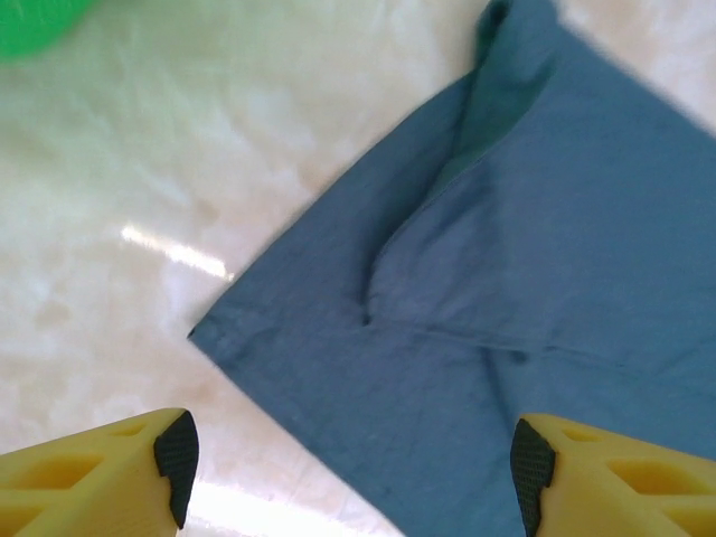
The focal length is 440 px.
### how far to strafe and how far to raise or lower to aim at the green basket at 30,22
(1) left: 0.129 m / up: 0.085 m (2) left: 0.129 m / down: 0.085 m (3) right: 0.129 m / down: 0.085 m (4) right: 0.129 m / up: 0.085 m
(1)

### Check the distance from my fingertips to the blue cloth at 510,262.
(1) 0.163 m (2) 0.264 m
(1)

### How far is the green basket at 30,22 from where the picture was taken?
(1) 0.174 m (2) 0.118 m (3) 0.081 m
(1)

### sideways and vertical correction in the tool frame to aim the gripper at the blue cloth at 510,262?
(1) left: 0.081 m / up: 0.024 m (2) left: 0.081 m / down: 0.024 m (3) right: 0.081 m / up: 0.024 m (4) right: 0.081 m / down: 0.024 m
(4)

